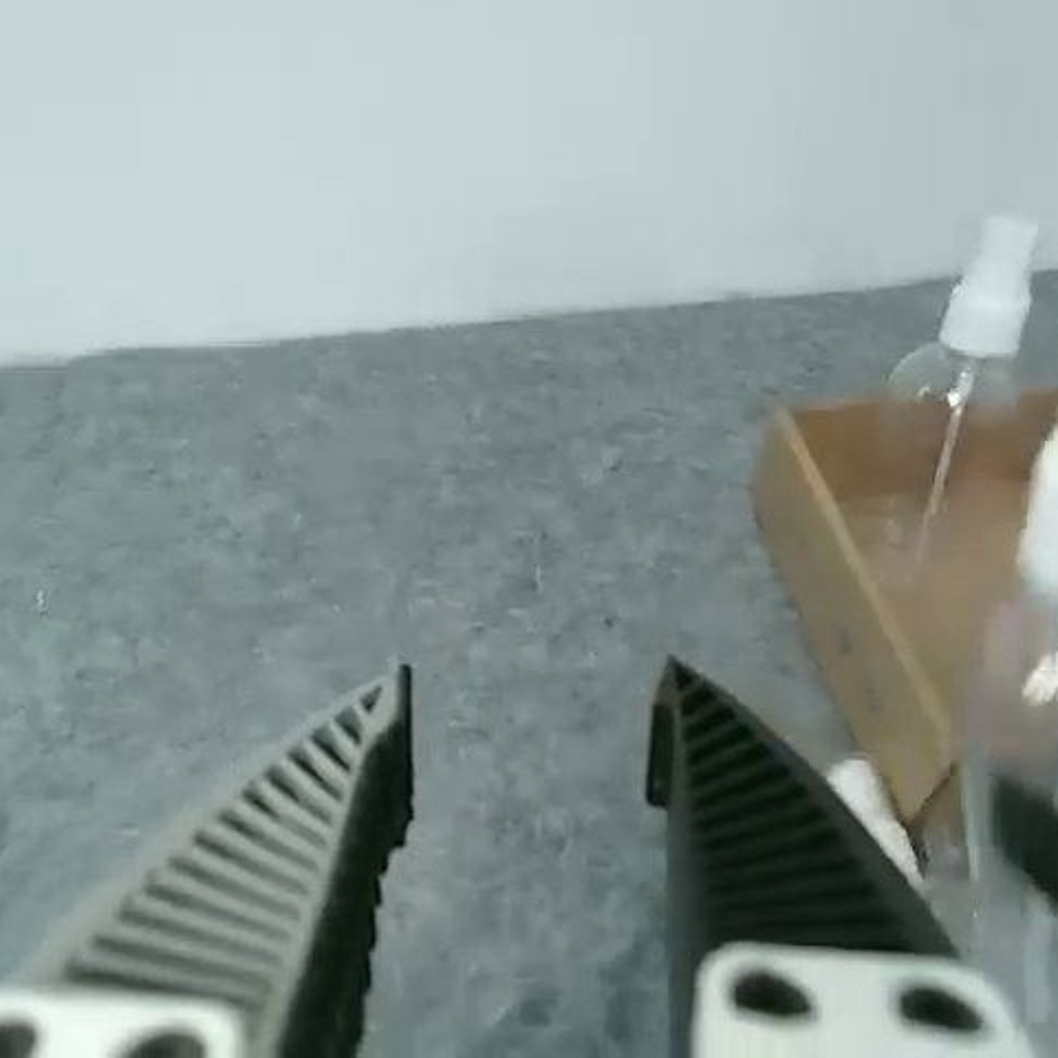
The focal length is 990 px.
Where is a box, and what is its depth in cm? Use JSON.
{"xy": [887, 671], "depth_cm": 30.5}
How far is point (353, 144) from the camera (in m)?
0.438
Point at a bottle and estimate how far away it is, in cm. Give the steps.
Pixel: (951, 391)
Edges: (906, 356), (1011, 421)
Size in the image = sqrt((1011 - 906)^2 + (421 - 356)^2) = 123 px
Physical size: about 4.0 cm
Depth = focal length * physical size / size in the image = 990 * 4.0 / 123 = 32.2 cm
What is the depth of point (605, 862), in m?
0.307
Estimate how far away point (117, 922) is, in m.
0.083
